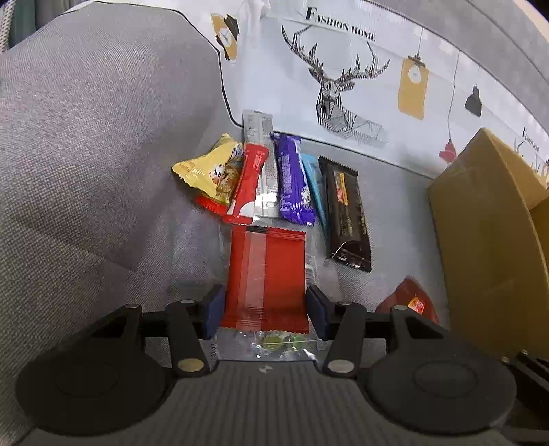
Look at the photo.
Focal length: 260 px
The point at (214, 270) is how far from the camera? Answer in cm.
approximately 21.1 centimetres
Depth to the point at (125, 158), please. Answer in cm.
approximately 11.2 centimetres
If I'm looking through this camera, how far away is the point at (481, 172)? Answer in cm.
approximately 21.8 centimetres
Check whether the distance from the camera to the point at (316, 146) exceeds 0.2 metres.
yep
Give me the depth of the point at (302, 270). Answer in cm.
approximately 16.5 centimetres
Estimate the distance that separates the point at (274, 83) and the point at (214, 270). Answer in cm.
approximately 28.9 centimetres
